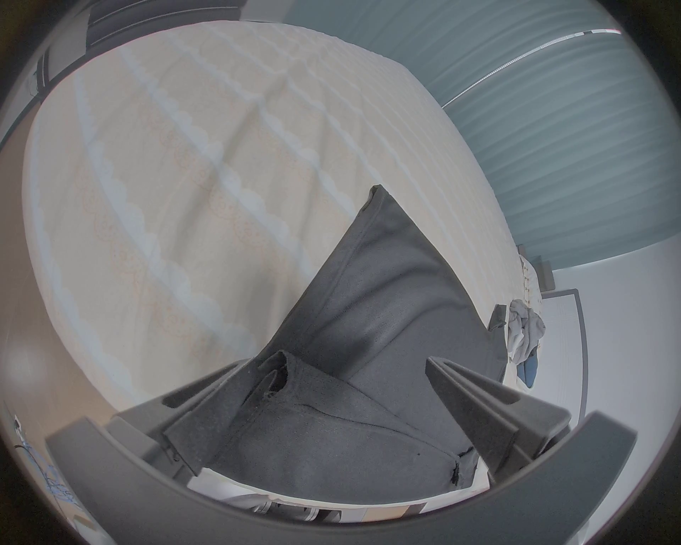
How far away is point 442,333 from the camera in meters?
0.223

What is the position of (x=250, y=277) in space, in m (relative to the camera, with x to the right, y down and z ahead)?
(-0.061, 0.003, 0.120)

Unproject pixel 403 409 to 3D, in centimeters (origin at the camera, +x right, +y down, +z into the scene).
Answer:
(6.8, 14.6, 16.3)

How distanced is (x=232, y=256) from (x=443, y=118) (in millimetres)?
1040

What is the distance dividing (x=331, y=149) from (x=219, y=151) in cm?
11.8

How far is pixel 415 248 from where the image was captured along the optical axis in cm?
21.9

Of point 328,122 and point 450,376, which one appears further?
point 328,122

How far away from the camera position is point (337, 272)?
0.505ft

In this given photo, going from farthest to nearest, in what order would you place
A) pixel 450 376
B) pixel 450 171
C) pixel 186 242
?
pixel 450 171, pixel 186 242, pixel 450 376

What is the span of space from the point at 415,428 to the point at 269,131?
0.353 meters

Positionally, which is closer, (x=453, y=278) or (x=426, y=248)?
(x=426, y=248)

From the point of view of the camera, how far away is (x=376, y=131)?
9.58 inches

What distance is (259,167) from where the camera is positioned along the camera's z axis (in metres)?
0.135

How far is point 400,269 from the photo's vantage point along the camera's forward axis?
196 mm

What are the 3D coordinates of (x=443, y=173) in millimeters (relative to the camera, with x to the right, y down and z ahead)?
(245, -232, 362)

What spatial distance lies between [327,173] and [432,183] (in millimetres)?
244

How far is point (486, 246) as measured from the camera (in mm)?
443

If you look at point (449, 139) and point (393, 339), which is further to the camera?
point (449, 139)

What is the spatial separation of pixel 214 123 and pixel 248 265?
136mm

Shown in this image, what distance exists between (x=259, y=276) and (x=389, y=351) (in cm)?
13.6

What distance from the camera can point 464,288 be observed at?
0.284 m

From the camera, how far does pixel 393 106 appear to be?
1.035ft

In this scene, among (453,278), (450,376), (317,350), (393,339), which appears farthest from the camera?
(453,278)
